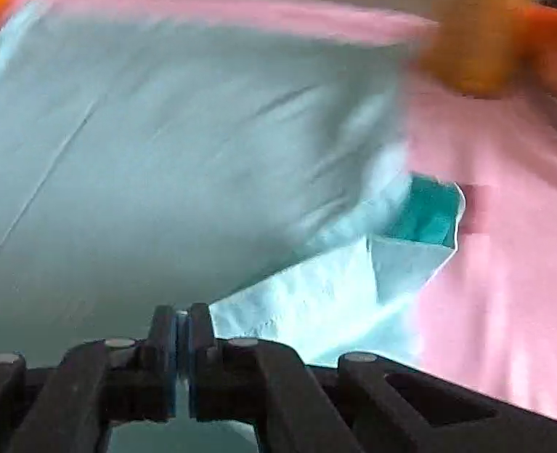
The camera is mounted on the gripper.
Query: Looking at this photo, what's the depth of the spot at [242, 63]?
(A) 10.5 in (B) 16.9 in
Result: B
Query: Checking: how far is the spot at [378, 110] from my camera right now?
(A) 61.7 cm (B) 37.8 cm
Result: B
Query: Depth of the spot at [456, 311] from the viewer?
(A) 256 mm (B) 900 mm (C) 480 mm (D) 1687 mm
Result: A
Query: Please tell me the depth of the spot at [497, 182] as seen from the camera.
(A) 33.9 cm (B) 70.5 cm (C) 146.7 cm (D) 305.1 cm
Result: A
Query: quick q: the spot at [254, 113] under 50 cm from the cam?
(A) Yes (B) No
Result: A
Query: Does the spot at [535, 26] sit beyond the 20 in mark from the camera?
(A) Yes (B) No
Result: B
